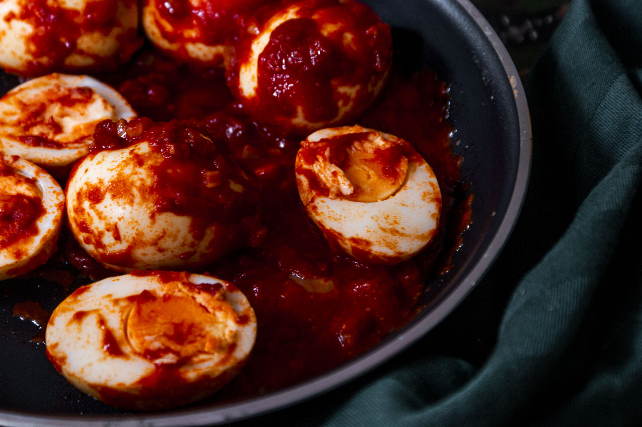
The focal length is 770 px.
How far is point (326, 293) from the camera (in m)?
0.229
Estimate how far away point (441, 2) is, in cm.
25.7
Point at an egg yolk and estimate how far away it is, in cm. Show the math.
Position in the image: (174, 328)
Edges: (128, 320), (233, 337)
Size in the image = sqrt((233 - 128)^2 + (337 - 320)^2) = 106 px
Real size: about 2.8 cm
Distance from the camera = focal length * real size / size in the image = 770 * 2.8 / 106 = 20.3 cm
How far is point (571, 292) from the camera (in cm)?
19.4
